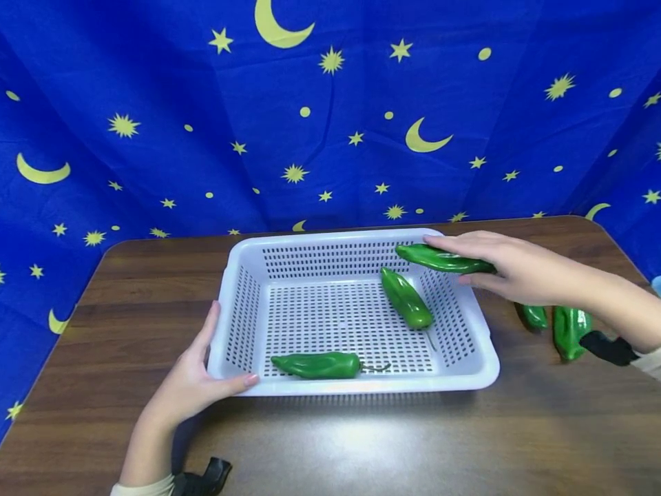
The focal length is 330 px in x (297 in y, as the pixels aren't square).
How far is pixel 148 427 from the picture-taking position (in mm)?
338

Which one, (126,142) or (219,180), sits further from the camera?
(219,180)

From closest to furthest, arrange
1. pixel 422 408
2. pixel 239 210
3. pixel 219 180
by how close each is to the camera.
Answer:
pixel 422 408 → pixel 219 180 → pixel 239 210

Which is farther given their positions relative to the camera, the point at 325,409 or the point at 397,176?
the point at 397,176

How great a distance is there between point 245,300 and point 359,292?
0.643 feet

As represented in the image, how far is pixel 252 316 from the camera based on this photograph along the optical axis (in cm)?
51.8

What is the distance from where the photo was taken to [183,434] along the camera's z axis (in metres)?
0.43

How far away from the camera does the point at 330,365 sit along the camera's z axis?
44.9 centimetres

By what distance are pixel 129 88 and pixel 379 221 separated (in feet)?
1.60

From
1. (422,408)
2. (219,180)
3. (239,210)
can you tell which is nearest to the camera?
(422,408)

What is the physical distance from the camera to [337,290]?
574 millimetres

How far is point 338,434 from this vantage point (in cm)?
43.2

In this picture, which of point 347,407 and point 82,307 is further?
point 82,307

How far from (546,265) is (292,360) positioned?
33.8 centimetres

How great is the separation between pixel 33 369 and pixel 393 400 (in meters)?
0.56

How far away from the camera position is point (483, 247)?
14.42 inches

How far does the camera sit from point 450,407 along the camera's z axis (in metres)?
0.45

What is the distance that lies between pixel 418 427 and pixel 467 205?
434 mm

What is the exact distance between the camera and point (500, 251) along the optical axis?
356 mm

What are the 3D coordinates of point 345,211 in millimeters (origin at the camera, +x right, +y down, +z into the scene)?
(29, -80, 650)

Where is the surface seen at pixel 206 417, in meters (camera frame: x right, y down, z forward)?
(-0.174, 0.264, 0.445)

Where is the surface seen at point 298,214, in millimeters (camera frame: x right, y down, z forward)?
(-63, -74, 638)

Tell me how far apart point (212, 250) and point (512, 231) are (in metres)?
0.60
